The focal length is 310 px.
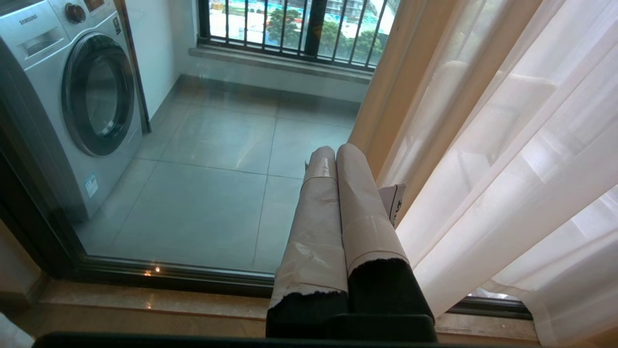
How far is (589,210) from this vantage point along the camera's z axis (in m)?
0.828

